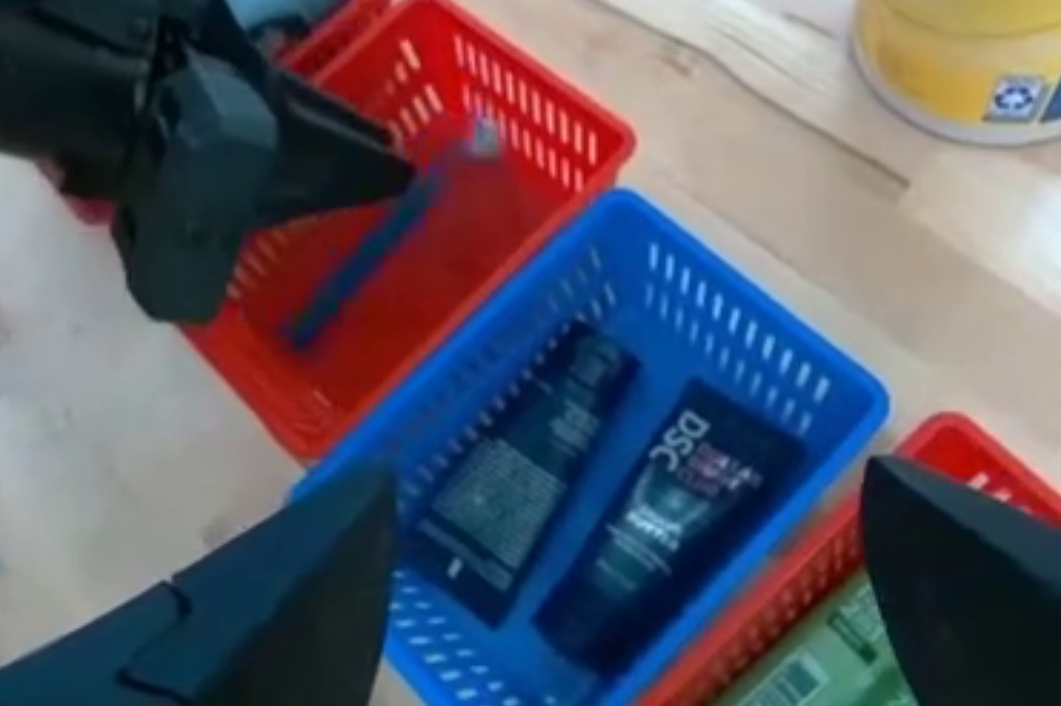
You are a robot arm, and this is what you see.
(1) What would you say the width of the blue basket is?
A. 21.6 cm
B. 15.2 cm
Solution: B.
